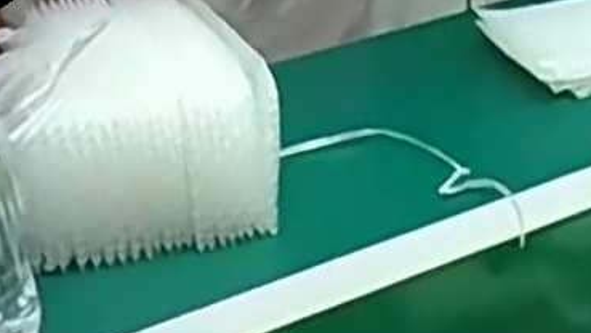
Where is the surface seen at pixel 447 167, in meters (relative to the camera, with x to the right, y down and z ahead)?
(0.125, 0.001, 0.951)

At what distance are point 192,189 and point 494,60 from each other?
1.201 ft

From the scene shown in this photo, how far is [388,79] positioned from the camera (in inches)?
46.68

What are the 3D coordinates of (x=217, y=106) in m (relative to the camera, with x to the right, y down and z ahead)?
(-0.055, -0.042, 0.823)

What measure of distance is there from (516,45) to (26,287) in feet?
1.677

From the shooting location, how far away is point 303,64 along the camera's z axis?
126.2 cm

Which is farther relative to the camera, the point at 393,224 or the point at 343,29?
the point at 343,29

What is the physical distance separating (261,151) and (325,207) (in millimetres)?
91

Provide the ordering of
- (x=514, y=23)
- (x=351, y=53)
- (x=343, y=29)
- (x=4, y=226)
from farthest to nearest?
(x=343, y=29)
(x=351, y=53)
(x=514, y=23)
(x=4, y=226)

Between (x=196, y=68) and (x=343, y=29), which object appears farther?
(x=343, y=29)

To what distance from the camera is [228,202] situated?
86.5cm

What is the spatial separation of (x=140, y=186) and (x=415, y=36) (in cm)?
42.2

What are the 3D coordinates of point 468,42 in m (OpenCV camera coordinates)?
(0.165, -0.119, 1.109)

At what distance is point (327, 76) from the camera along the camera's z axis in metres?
1.241

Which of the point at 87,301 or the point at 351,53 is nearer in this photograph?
the point at 87,301

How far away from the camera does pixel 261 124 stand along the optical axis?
83.9 cm

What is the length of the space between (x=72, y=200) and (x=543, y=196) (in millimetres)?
365

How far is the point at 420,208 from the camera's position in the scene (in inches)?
36.20

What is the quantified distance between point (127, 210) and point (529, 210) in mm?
312

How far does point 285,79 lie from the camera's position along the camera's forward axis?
1.274 meters

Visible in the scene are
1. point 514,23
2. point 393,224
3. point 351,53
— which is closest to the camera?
point 393,224

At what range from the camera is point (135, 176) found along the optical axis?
0.829 meters

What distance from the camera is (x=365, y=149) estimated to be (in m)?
0.961
